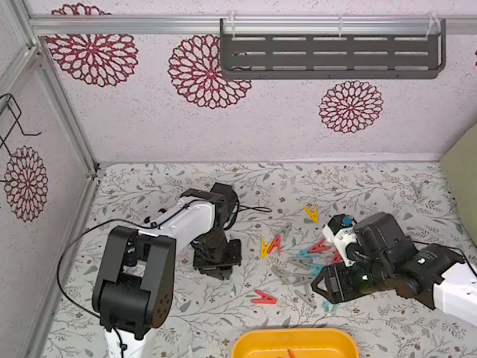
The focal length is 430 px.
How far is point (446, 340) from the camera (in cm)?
91.3
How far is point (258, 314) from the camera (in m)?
0.953
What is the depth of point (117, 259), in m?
0.587
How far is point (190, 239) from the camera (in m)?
0.702
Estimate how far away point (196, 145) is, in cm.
124.0
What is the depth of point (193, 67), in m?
1.050
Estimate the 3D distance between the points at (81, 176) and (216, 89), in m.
0.500
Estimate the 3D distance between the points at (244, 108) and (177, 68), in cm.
19.7
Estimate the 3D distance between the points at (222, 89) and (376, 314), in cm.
66.1
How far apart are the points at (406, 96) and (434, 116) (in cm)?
10.6
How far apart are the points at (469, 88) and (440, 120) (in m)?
0.106
